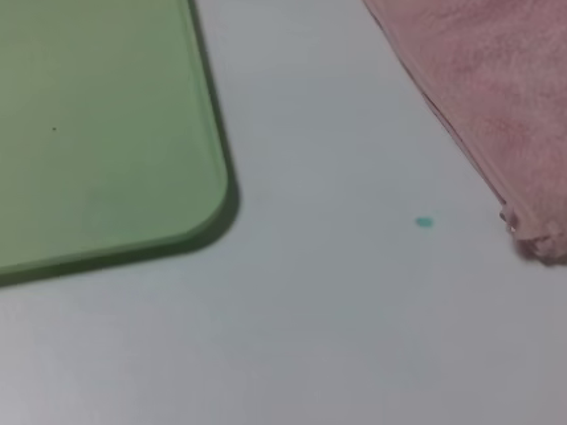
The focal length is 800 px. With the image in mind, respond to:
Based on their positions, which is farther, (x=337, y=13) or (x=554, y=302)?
(x=337, y=13)

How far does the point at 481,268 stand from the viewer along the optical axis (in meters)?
0.377

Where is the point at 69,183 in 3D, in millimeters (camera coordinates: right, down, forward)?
(-105, -14, 394)

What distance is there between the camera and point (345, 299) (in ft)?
1.214

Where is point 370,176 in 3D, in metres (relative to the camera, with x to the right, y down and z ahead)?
(0.044, -0.018, 0.406)

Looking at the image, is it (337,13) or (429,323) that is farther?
(337,13)

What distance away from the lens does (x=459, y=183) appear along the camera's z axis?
40.2cm

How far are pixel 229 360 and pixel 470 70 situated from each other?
195mm

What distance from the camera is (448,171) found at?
0.406 m

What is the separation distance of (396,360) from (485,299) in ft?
0.165

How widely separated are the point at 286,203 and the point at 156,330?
0.293ft

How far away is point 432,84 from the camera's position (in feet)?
1.383

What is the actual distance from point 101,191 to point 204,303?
7.8 centimetres

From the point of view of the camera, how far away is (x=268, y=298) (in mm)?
371

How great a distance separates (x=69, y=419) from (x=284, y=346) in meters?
0.096

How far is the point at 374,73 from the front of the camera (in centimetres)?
44.2

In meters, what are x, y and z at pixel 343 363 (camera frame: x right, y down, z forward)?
(0.026, 0.066, 0.354)

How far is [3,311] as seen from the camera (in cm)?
37.0

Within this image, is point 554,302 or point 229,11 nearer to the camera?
point 554,302

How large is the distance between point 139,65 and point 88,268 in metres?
0.117

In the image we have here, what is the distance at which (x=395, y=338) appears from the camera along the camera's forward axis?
36.0 cm
